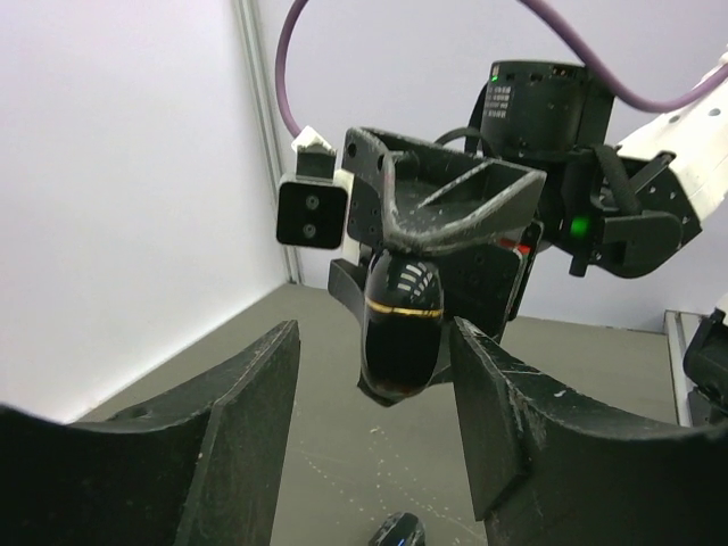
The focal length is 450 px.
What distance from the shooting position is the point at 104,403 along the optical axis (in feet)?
2.10

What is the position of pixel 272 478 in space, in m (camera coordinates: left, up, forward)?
(0.025, -0.053, 0.114)

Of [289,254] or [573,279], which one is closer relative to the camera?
[573,279]

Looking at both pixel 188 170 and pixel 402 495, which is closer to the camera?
pixel 402 495

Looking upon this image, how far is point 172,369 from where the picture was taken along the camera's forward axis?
70.6 cm

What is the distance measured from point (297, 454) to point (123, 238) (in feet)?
1.40

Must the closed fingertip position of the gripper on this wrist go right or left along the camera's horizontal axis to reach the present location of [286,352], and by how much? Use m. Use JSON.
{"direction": "left", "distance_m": 0.025}

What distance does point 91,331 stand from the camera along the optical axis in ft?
2.12

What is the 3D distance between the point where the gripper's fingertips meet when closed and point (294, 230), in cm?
14.1

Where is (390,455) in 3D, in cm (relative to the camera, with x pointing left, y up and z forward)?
(-2.3, -20.1, 49.0)

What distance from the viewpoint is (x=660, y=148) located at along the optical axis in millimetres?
281

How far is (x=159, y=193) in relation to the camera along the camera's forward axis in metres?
0.72

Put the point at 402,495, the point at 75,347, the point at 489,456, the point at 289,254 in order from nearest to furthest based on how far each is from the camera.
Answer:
the point at 489,456, the point at 402,495, the point at 75,347, the point at 289,254

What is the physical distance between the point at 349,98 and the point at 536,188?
705 mm

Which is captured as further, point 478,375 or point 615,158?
point 615,158

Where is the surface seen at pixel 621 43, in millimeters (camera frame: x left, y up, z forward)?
(-340, 310, 593)

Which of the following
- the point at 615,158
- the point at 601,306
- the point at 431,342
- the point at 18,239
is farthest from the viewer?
the point at 601,306

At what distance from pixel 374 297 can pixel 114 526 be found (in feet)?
0.28

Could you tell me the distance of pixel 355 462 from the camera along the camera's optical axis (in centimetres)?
48.6

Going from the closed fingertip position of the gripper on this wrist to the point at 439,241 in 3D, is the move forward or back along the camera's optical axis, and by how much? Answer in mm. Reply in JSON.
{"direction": "back", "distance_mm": 19}

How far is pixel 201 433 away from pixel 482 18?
74.4 cm

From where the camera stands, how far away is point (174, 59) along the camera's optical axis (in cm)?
72.0

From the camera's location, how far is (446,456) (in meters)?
0.48

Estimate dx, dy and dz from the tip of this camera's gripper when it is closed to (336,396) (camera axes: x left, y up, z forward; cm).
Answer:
(4.6, -14.6, 44.9)

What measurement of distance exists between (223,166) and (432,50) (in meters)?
0.42

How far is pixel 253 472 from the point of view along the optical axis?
0.10 meters

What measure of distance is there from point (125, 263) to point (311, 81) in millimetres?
459
